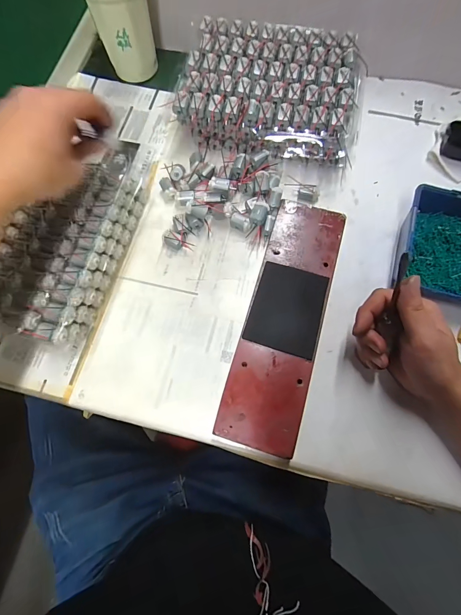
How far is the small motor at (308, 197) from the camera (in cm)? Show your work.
Edge pixels: (297, 196), (318, 196)
True size ≈ 2.9 cm
Apparent size = 318 - 297 = 21 px
Focal length ≈ 300 px
Distance = focal length · true size / apparent size = 300 · 2.9 / 21 = 41.4 cm
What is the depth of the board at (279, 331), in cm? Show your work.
Edge pixels: (318, 207), (253, 449)
True size ≈ 29.1 cm
Apparent size = √((318 - 253)² + (449 - 207)²) = 251 px
Distance = focal length · true size / apparent size = 300 · 29.1 / 251 = 34.8 cm
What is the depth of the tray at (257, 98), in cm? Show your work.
Edge pixels: (175, 88), (359, 106)
True size ≈ 26.4 cm
Apparent size = √((359 - 175)² + (106 - 88)²) = 185 px
Distance = focal length · true size / apparent size = 300 · 26.4 / 185 = 42.8 cm
